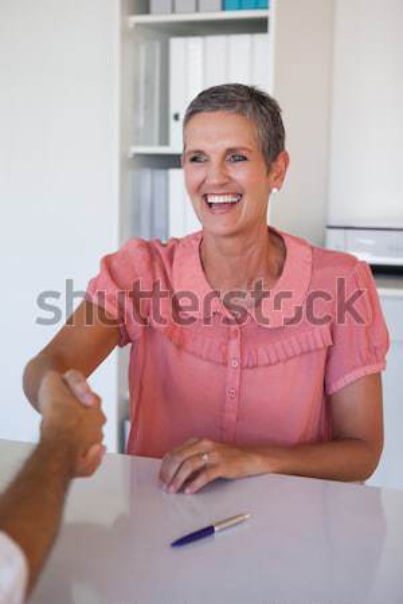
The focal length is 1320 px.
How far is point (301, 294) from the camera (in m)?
2.362
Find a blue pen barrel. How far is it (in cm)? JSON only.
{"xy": [194, 536], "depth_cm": 183.2}
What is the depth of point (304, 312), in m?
2.351
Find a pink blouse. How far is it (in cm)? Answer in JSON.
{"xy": [241, 353], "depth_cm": 230.0}
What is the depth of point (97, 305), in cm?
234.9
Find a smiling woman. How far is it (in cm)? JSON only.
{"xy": [238, 322], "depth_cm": 233.3}
